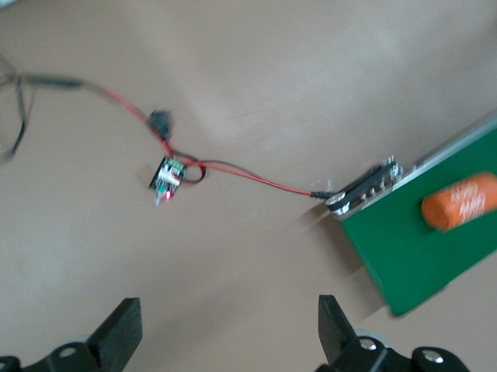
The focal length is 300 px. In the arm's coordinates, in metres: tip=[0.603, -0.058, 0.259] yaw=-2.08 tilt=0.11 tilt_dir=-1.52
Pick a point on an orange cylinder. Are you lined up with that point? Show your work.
Orange cylinder: pixel (470, 198)
Going straight down, the gripper lands at: (226, 227)
Error right in the image ~ 0.305 m
Error up in the image ~ 0.041 m
Image right, in the arm's axes = (cos(yaw), sin(yaw)) = (cos(-2.08), sin(-2.08)) = (-0.487, -0.873)
Image up, in the arm's axes = (-sin(yaw), cos(yaw)) = (0.873, -0.487)
Move = error right * image right + error up * image up = 0.305 * (-0.487, -0.873) + 0.041 * (0.873, -0.487) = (-0.113, -0.286) m
Goal = tip + move = (0.603, -0.058) + (-0.113, -0.286) = (0.490, -0.344) m
Distance to move = sqrt((-0.113)**2 + (-0.286)**2) = 0.308 m
Lined up (within 0.02 m)? 0.308 >= 0.02, so no
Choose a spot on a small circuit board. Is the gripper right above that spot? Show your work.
Small circuit board: pixel (169, 173)
Going straight down, the gripper lands at: (226, 227)
Error right in the image ~ -0.076 m
Error up in the image ~ 0.078 m
Image right, in the arm's axes = (cos(yaw), sin(yaw)) = (cos(-2.08), sin(-2.08)) = (-0.487, -0.873)
Image up, in the arm's axes = (-sin(yaw), cos(yaw)) = (0.873, -0.487)
Move = error right * image right + error up * image up = -0.076 * (-0.487, -0.873) + 0.078 * (0.873, -0.487) = (0.105, 0.028) m
Goal = tip + move = (0.603, -0.058) + (0.105, 0.028) = (0.708, -0.030) m
Distance to move = sqrt(0.105**2 + 0.028**2) = 0.109 m
Lined up (within 0.02 m)? 0.109 >= 0.02, so no
